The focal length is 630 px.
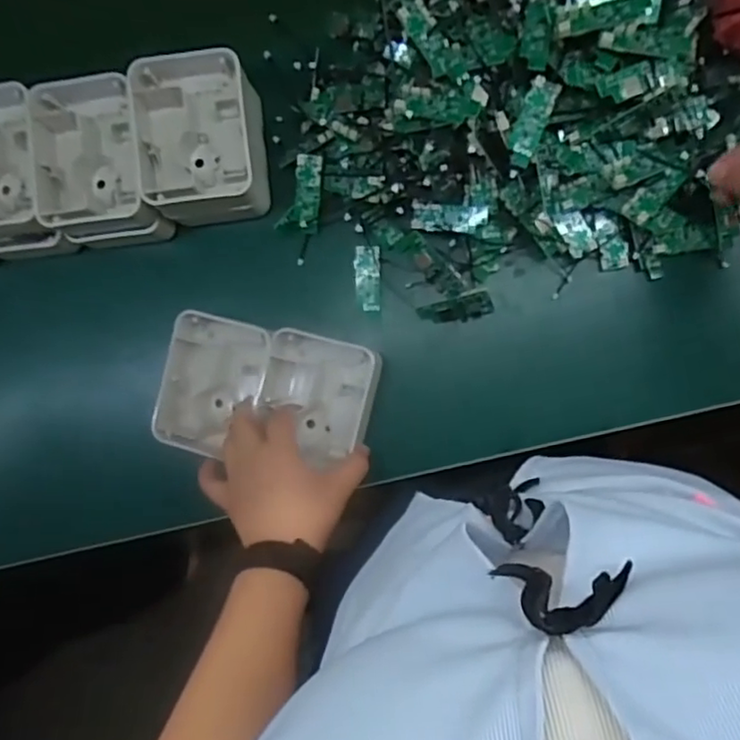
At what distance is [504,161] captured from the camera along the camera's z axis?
21.12 inches

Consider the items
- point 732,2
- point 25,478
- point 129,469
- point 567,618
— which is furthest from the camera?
point 129,469

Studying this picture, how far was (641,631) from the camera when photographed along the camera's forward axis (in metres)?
0.20

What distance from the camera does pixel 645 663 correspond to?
0.629 feet

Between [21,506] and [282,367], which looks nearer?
[282,367]

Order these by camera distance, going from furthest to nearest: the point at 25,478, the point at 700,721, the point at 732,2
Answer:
the point at 25,478, the point at 732,2, the point at 700,721

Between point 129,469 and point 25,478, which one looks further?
point 129,469

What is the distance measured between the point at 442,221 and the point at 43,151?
36.2cm

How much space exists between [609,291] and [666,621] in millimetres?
495

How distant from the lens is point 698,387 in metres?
0.69

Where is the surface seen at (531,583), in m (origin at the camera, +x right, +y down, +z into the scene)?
(0.054, 0.071, 0.212)

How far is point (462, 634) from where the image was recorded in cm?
22.5

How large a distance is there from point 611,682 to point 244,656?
30.1cm

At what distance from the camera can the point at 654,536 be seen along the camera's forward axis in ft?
0.82

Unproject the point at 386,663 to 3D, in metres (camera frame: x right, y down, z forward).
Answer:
(0.006, 0.104, 0.225)

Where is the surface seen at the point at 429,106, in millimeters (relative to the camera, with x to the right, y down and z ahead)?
(49, -217, 523)

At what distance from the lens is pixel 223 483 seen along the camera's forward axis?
21.03 inches

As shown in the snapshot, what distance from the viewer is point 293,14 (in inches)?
24.25

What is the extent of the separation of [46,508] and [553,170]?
731 mm

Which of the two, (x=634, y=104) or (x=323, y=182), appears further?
(x=323, y=182)

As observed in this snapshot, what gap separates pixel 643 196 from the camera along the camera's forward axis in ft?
1.73

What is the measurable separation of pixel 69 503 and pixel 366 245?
0.56 metres

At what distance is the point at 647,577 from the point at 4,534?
78.7cm
